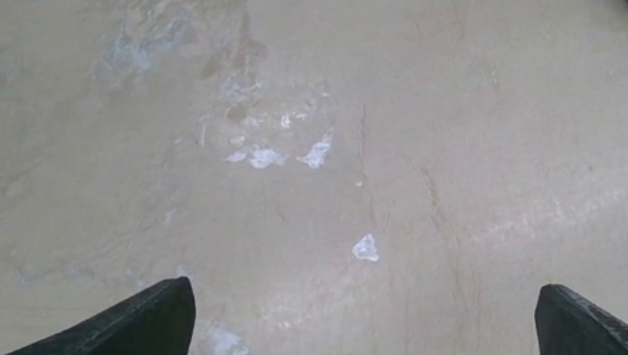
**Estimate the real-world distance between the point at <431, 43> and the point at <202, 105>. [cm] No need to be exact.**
That's roughly 16 centimeters.

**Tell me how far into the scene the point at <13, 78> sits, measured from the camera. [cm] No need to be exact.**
Around 47 centimeters.

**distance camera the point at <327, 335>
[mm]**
The point at <327, 335> sits about 388 millimeters away.

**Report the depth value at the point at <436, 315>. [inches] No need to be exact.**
I'd say 15 inches.

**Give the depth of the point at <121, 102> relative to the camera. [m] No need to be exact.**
The camera is 0.45 meters from the point at <121, 102>.

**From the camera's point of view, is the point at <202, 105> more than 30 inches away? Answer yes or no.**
no

